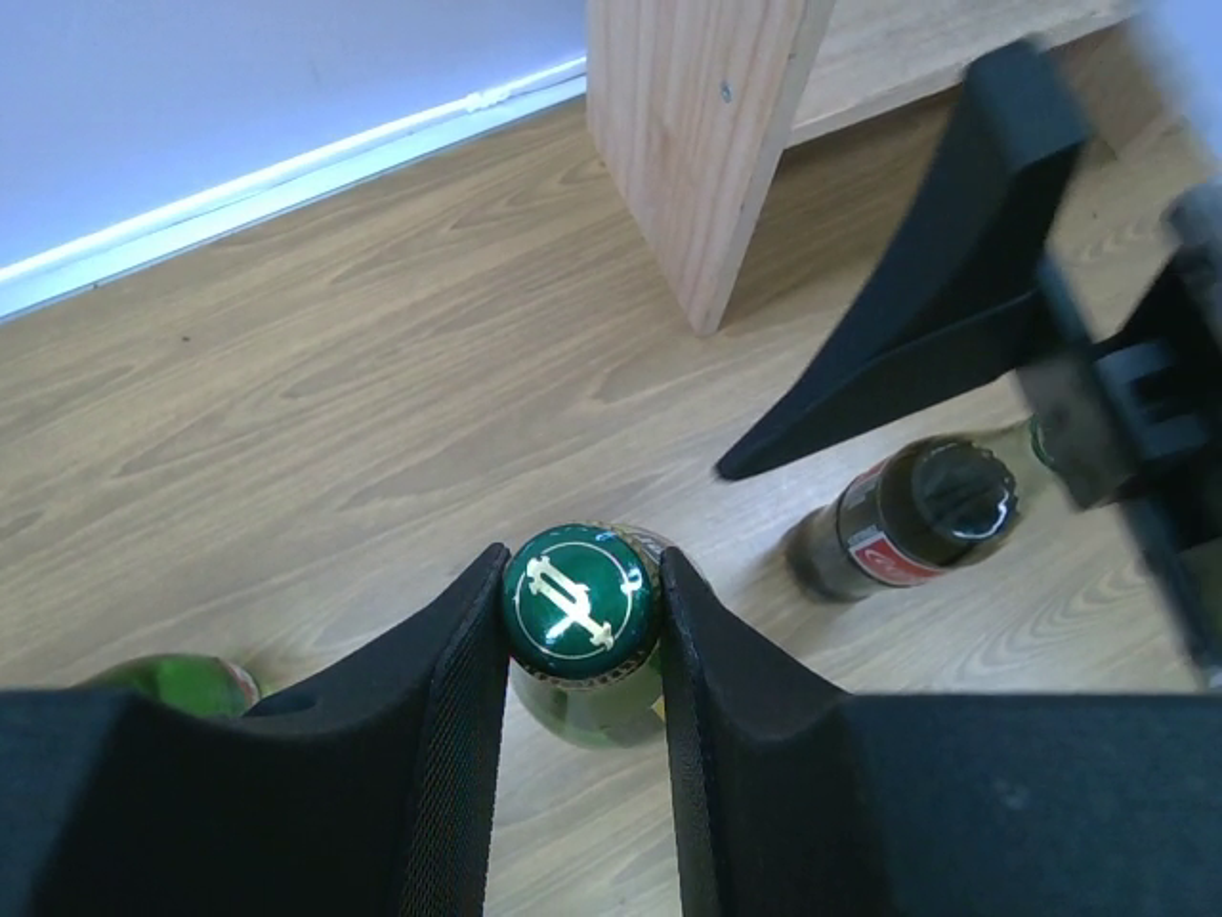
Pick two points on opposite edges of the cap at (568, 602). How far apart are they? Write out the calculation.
Physical span ≈ 2.4 cm
Edges: (505, 602), (657, 602)
Span in pixels = 657 − 505 = 152 px
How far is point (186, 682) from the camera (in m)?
0.39
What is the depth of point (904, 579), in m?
0.36
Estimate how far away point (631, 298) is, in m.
0.55
